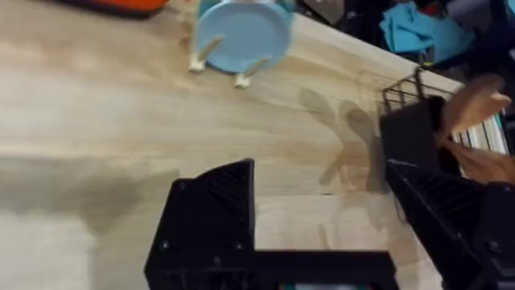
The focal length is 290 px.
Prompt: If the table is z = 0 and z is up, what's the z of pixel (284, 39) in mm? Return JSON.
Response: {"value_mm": 94}

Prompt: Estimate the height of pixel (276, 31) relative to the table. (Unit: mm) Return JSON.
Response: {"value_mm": 98}

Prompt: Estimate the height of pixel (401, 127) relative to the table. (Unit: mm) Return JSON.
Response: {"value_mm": 72}

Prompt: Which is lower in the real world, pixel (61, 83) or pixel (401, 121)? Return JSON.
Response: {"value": "pixel (61, 83)"}

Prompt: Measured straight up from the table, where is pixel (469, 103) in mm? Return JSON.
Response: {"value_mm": 188}

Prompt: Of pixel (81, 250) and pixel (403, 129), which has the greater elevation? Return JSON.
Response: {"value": "pixel (403, 129)"}

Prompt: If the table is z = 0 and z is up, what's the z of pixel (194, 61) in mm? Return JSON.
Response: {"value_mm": 18}

